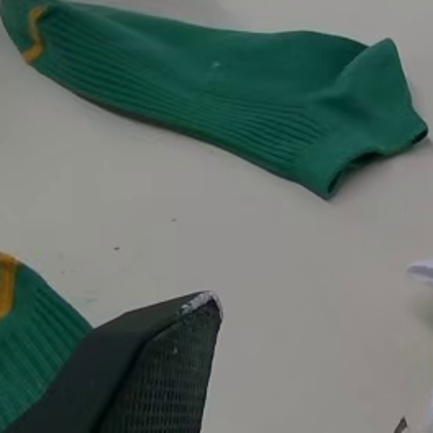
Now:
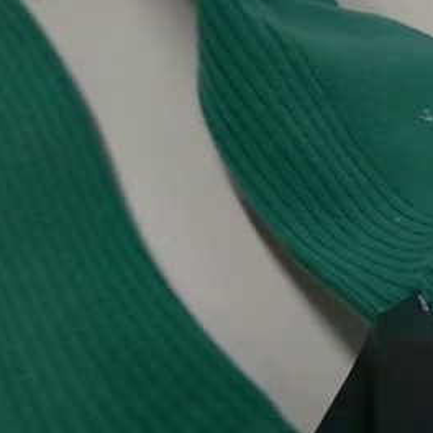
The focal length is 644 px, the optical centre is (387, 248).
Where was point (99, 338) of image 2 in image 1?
out of view
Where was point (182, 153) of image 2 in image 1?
[214, 411]
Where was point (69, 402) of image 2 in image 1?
out of view
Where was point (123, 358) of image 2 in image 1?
out of view
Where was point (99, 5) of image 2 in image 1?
[136, 298]
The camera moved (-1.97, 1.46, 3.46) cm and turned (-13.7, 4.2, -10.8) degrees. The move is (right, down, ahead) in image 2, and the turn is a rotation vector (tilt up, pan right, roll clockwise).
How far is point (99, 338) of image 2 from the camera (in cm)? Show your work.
Match in image 1: out of view, so can't triangulate
Estimated depth ≈ 13.5 cm
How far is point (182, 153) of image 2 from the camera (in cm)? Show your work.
Match in image 1: (214, 411)
Lens distortion: small
With the camera's turn undone = (214, 411) rotated by (13.7, -4.2, 10.8) degrees = (154, 217)
Shift in y = 217 - 153 = 64 px
Pixels from centre = 217 - 248 = -31 px
Depth = (focal length · move down - pixels from centre · move ahead) / shift = (644 · 1.46 - (-31) · 3.46) / 64 = (940.24 - (-107.26)) / 64 = 1047.5 / 64 = 16.4 cm
